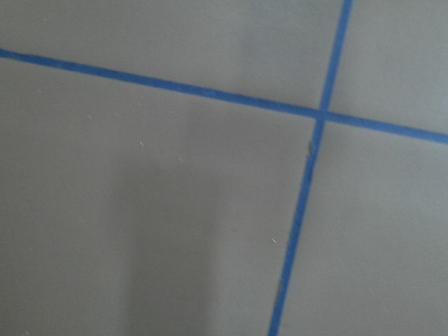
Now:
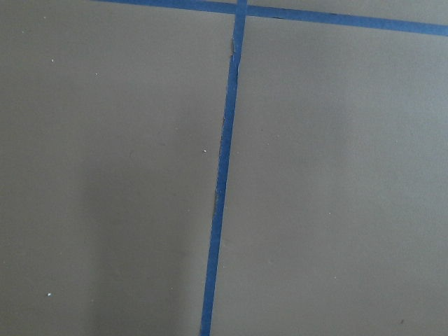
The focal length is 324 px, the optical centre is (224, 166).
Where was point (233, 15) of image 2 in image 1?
[313, 119]
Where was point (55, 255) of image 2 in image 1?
[124, 324]
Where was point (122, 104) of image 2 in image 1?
[203, 190]
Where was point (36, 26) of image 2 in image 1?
[131, 110]
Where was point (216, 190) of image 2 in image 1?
[281, 278]
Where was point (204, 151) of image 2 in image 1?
[274, 241]
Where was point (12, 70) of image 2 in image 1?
[105, 148]
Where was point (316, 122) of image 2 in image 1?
[381, 225]
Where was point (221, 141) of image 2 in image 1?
[290, 233]
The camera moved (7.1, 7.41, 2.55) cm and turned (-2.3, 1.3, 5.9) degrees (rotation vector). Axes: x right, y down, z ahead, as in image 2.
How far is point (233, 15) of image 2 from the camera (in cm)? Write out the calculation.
In image 1: (313, 119)
Lens distortion: small
Corrected for the turn = (313, 119) rotated by (2.3, -1.3, -5.9) degrees = (300, 97)
Disparity in y = 97 - 15 = 82 px
Pixels from centre = 97 - 166 = -69 px
Depth = (focal length · move down - pixels from centre · move ahead) / disparity = (324 · 7.41 - (-69) · 2.55) / 82 = (2400.84 - (-175.95)) / 82 = 2576.79 / 82 = 31.4 cm
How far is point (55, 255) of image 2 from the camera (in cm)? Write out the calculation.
In image 1: (124, 324)
Lens distortion: small
Corrected for the turn = (124, 324) rotated by (2.3, -1.3, -5.9) degrees = (134, 319)
Disparity in x = 134 - 55 = 79 px
Pixels from centre = 134 - 224 = -90 px
Depth = (focal length · move right - pixels from centre · move ahead) / disparity = (324 · 7.1 - (-90) · 2.55) / 79 = (2300.4 - (-229.5)) / 79 = 2529.9 / 79 = 32.0 cm
